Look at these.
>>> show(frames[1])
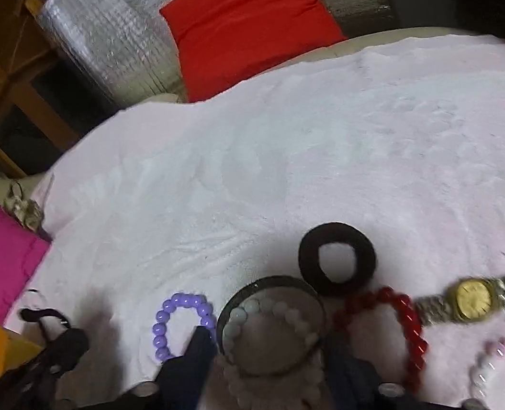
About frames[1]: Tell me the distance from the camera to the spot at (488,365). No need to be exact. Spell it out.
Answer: Three inches
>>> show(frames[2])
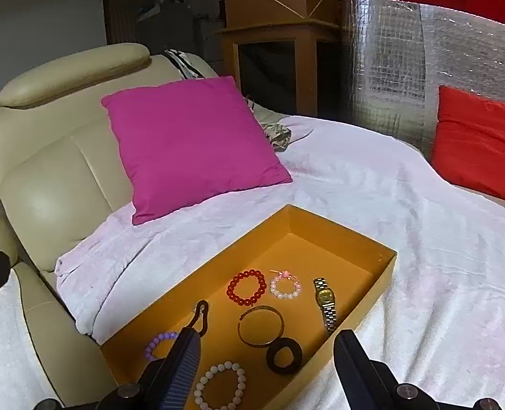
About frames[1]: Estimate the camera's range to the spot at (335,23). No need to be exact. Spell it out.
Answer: Twenty-three inches
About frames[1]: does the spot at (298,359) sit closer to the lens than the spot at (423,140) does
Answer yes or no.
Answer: Yes
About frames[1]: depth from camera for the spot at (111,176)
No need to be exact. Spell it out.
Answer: Twenty-one inches
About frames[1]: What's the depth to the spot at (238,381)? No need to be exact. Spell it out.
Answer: Five inches
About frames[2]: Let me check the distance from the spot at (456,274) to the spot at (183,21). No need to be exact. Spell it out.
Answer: One hundred eighty-eight inches
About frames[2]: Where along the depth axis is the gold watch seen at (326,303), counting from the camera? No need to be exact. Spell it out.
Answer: Fourteen inches
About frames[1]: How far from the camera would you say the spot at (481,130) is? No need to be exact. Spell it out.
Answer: Seven inches
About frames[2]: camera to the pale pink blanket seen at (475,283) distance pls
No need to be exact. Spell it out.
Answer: Fourteen inches
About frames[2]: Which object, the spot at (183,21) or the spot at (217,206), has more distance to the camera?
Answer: The spot at (183,21)
